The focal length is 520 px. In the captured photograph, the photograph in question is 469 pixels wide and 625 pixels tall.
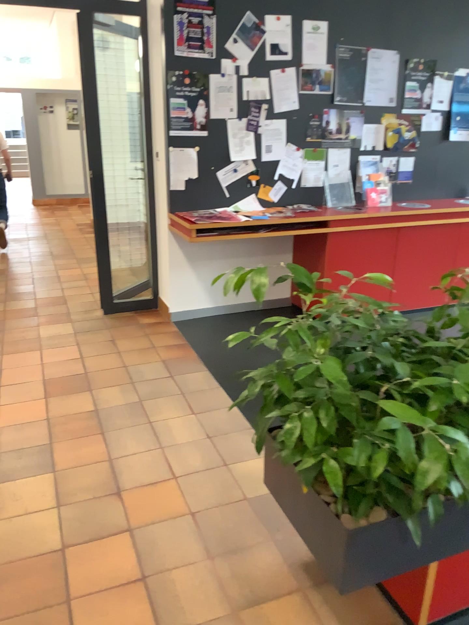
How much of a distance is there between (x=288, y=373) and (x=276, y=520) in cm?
78

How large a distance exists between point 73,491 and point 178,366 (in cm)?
132

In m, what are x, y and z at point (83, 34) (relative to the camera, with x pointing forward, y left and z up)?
(3.71, 1.07, 1.94)

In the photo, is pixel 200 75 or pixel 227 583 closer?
pixel 227 583

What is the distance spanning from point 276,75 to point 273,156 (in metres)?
0.59

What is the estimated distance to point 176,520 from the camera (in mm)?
2090

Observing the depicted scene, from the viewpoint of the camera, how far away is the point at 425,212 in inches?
166

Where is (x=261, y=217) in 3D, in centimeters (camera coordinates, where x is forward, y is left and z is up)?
(391, -21, 66)

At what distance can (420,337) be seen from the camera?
182cm

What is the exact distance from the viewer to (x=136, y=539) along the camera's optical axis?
1984 millimetres

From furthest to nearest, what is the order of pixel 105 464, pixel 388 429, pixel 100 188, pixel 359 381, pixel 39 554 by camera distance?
pixel 100 188, pixel 105 464, pixel 39 554, pixel 359 381, pixel 388 429

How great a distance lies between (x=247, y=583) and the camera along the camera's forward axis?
180cm

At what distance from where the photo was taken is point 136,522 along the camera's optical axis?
2.07 metres

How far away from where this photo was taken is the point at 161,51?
3568mm

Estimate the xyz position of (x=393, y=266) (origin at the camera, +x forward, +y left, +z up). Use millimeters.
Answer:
(4305, -1323, 327)

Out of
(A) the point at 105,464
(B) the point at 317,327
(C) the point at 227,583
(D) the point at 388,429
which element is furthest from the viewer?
(A) the point at 105,464

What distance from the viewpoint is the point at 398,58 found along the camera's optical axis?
4270mm

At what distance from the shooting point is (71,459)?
2.47m

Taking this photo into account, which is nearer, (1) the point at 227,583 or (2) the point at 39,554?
(1) the point at 227,583

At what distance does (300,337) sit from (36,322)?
126 inches

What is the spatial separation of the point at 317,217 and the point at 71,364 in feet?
6.83

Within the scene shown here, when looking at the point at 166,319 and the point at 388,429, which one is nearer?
the point at 388,429

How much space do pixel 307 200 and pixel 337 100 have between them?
0.82 meters
